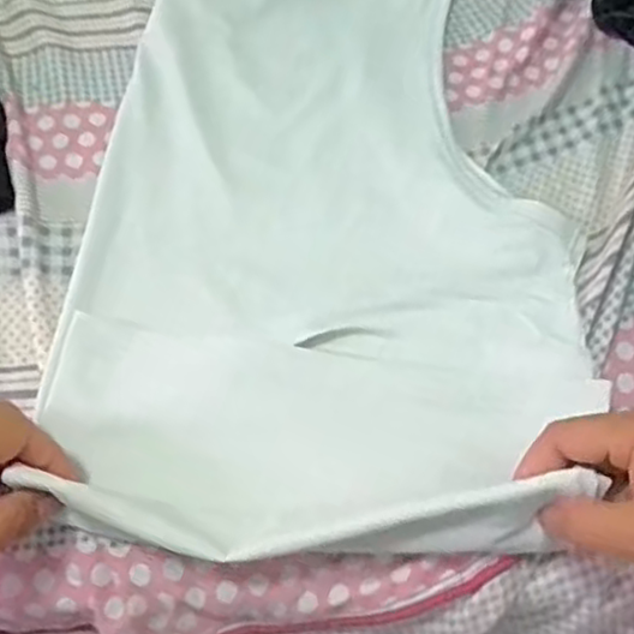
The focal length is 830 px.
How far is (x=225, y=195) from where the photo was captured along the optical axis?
0.481m

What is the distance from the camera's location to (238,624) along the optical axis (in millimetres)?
396

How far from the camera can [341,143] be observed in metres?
0.500

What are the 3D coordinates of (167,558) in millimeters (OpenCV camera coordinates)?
(-71, 114, 380)

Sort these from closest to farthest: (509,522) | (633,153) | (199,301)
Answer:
(509,522)
(199,301)
(633,153)

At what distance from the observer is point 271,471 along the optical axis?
39.1cm

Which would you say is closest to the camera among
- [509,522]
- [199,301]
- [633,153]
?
[509,522]

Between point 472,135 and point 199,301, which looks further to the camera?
point 472,135

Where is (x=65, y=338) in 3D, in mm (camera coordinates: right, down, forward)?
(-130, 11, 423)

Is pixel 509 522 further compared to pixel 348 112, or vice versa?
pixel 348 112

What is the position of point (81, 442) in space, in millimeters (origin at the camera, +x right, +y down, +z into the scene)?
(-115, 61, 394)

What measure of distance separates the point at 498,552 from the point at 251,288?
0.613ft

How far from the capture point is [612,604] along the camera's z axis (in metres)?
0.388

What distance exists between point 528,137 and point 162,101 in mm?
221

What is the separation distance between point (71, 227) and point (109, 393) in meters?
0.116

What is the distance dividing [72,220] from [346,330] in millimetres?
171

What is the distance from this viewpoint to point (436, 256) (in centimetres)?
45.9

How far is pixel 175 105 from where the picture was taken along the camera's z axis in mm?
510

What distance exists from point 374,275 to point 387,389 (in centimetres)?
7.0

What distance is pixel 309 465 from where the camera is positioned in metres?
0.393

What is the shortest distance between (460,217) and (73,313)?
0.712 ft

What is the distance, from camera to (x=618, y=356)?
43.4cm

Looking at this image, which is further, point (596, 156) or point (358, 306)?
point (596, 156)
